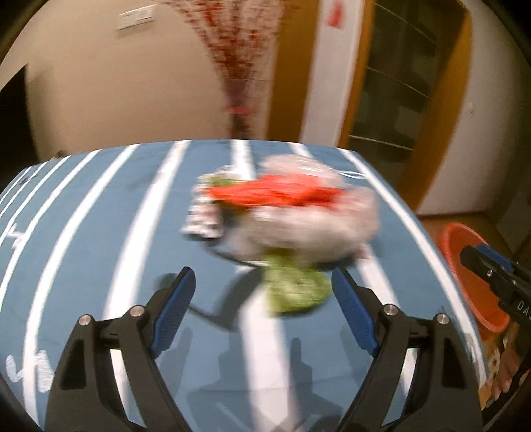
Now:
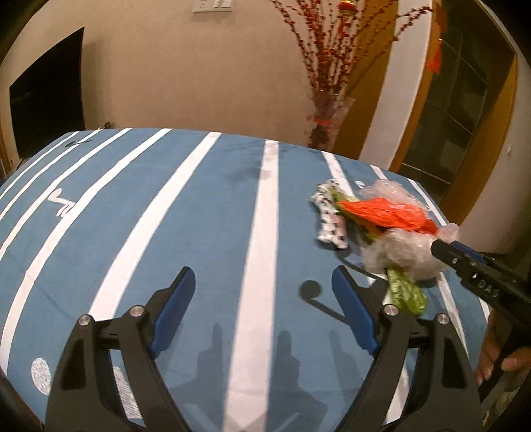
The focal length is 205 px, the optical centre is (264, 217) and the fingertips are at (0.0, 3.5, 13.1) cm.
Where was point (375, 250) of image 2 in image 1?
[241, 235]
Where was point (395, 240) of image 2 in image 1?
[261, 220]
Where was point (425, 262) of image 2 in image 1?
[314, 241]
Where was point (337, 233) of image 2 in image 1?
[205, 223]
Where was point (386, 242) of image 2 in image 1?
[252, 224]
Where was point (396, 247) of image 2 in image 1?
[265, 228]
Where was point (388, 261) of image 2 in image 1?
[259, 245]
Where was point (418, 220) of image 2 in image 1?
[304, 192]
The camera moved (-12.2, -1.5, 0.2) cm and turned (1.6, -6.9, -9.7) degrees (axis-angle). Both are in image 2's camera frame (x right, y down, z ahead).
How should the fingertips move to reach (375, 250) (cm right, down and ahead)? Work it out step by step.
Match in image 1: (241, 235)
Lens distortion: too large to triangulate
Depth by eye ≈ 19.9 cm
Right of the camera ≈ 12.2 cm
Down from the camera ≈ 3.7 cm
From the fingertips = (right, down, depth) - fingertips = (12.2, 3.7, 19.9) - (0.0, 3.5, 13.1) = (12.2, 0.2, 6.8) cm
Between the fingers? no
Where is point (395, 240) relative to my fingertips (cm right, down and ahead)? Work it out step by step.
Match in image 1: (261, 220)
Lens distortion: too large to triangulate
Depth by eye ≈ 18.7 cm
Right of the camera ≈ 14.1 cm
Down from the camera ≈ 2.5 cm
From the fingertips = (right, down, depth) - fingertips = (14.1, 2.5, 18.7) - (0.0, 3.5, 13.1) = (14.1, -1.0, 5.6) cm
Between the fingers? no
